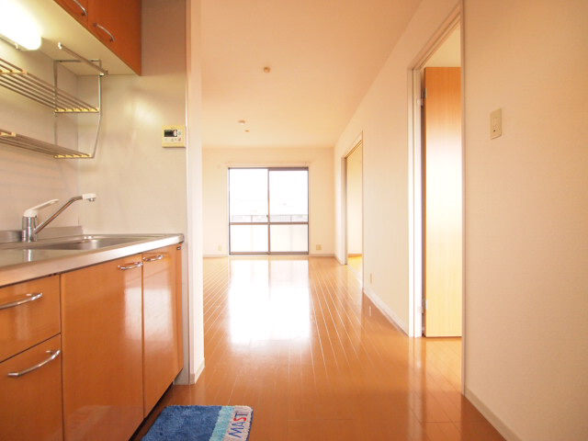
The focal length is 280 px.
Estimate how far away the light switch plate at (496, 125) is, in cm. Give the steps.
Edges: (496, 109), (496, 138)
Physical span ≈ 13.8 cm
Apparent span = 138 − 109 = 29 px
Distance = focal length × physical span / apparent span = 280 × 13.8 / 29 = 133.2 cm
